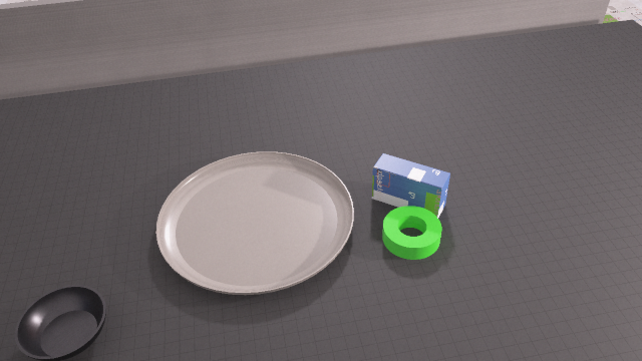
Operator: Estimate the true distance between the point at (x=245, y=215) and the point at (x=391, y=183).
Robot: 17.6 centimetres.
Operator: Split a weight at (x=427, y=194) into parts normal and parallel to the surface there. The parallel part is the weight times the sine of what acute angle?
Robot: 90°.
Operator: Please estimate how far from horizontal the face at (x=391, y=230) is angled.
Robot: 1°.
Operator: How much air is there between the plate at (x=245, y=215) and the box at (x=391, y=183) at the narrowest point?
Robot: 2.9 centimetres.
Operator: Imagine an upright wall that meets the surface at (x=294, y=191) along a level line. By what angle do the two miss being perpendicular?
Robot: 0°.
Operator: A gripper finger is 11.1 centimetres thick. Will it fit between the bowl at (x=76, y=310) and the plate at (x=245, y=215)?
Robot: No.
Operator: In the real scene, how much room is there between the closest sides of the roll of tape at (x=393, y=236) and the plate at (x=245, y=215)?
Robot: 3.4 centimetres.
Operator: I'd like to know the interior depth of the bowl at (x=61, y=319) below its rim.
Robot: 2.2 centimetres.
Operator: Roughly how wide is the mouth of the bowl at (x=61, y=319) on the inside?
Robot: 7.7 centimetres.
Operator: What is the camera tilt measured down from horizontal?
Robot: 42°.
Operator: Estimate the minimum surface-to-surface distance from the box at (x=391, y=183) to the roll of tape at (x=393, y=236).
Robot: 0.6 centimetres.
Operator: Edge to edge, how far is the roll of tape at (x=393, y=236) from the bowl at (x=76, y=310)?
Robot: 29.3 centimetres.
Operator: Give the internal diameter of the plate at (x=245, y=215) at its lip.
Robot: 22.3 centimetres.
